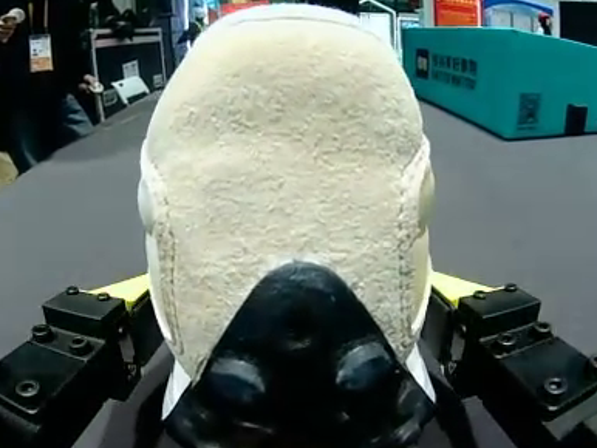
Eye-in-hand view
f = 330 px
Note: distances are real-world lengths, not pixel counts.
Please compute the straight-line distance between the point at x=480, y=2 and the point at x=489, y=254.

307.1 inches

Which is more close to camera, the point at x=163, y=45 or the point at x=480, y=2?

the point at x=163, y=45

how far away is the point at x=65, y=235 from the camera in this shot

8.0 inches

